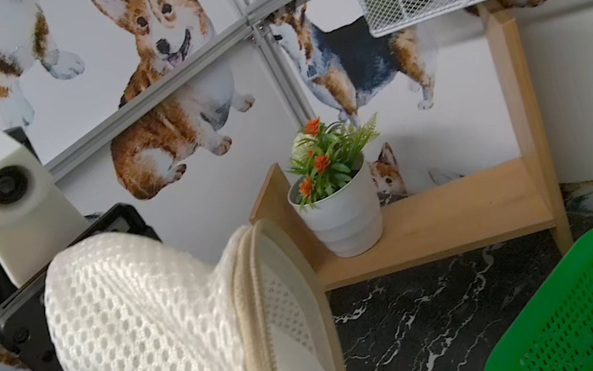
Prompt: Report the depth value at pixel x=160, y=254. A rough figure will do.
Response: 15 cm

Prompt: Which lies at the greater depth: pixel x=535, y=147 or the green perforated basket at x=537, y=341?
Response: Pixel x=535, y=147

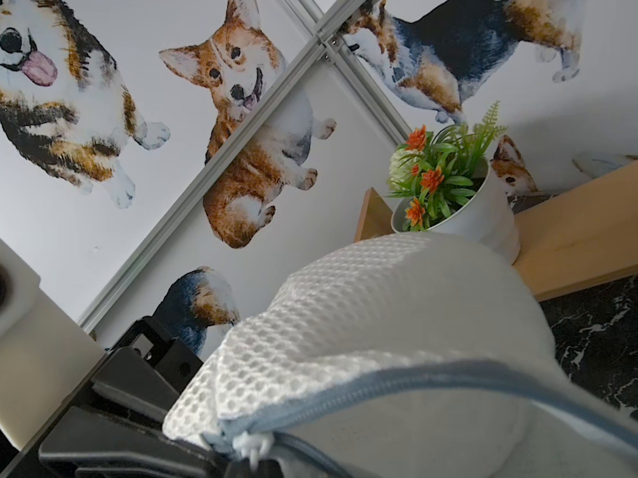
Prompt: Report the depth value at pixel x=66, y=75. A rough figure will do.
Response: 56 cm

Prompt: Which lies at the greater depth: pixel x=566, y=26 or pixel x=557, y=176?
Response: Pixel x=557, y=176

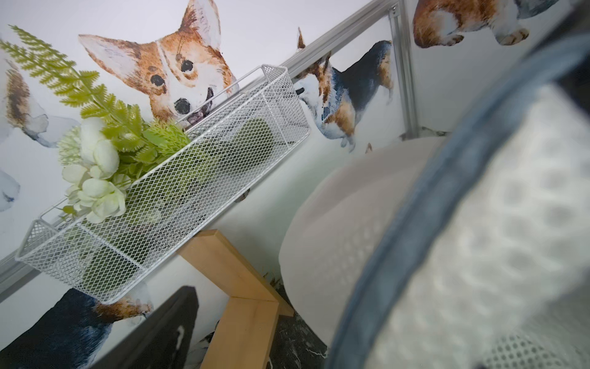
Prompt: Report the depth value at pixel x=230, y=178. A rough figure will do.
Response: 31 cm

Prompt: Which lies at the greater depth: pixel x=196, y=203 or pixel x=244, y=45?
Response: Pixel x=244, y=45

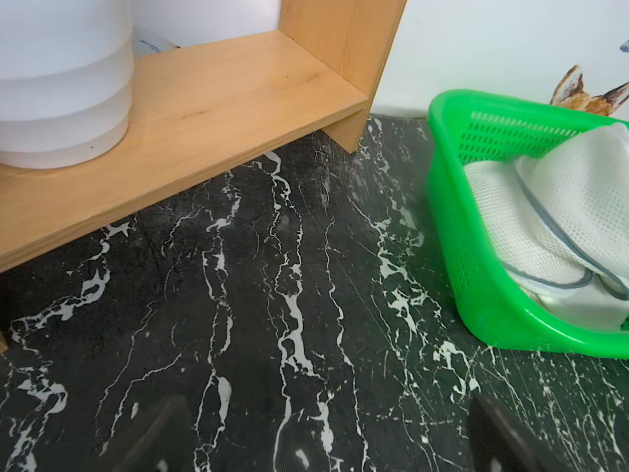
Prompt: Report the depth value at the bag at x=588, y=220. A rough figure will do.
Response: 28 cm

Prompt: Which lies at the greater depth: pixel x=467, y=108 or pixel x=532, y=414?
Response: Pixel x=467, y=108

